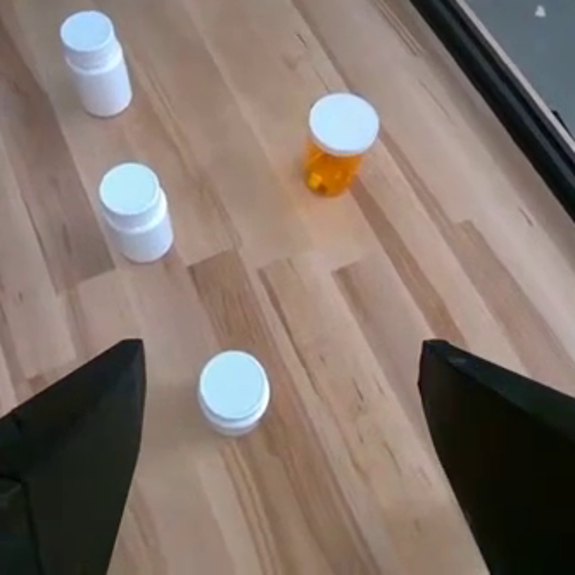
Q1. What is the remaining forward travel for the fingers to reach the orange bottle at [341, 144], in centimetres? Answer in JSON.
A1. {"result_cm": 26.2}

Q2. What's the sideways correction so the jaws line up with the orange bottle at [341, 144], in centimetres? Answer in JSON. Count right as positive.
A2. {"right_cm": 5.3}

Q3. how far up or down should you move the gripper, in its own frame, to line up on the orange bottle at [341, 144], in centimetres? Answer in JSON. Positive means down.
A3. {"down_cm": -0.2}

